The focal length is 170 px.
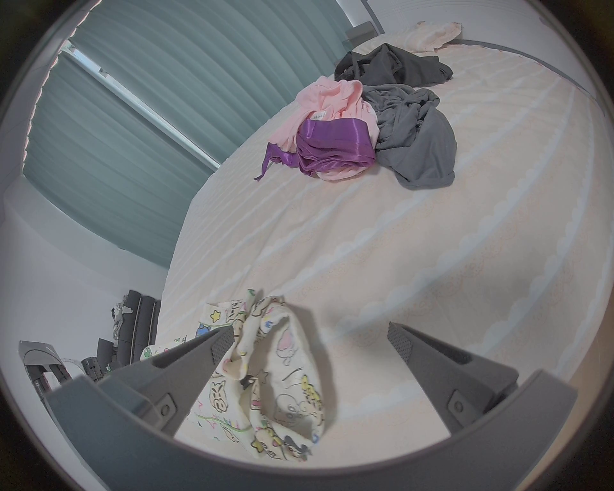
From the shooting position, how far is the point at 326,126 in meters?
0.22

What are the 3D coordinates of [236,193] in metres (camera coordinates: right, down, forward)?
(-0.233, -0.174, 0.511)

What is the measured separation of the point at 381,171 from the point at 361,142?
0.183ft

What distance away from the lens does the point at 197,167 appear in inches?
50.30

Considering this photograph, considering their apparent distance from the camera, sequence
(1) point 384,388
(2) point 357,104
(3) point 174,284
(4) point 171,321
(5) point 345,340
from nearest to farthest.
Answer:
1. (1) point 384,388
2. (5) point 345,340
3. (2) point 357,104
4. (4) point 171,321
5. (3) point 174,284

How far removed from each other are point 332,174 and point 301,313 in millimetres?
205

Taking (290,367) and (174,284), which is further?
(174,284)

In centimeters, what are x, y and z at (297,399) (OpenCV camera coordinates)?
(-0.9, 16.2, 13.6)

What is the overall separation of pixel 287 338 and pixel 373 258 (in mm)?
135

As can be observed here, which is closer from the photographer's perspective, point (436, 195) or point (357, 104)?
point (436, 195)

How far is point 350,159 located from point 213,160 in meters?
1.54

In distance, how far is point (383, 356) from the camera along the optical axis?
0.12 meters

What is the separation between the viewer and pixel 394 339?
82 millimetres

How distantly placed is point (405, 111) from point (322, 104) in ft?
0.51

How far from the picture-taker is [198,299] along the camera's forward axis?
353 millimetres

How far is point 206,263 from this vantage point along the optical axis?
0.41m

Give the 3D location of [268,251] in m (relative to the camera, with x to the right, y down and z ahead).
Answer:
(-0.064, 0.010, 0.273)

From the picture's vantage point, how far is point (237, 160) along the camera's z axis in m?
0.77

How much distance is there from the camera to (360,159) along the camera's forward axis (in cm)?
18.8

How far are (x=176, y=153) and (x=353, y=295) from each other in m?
1.76

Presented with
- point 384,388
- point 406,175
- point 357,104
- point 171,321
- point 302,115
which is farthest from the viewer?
point 171,321

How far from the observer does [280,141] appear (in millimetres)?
324

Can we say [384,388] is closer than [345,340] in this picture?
Yes
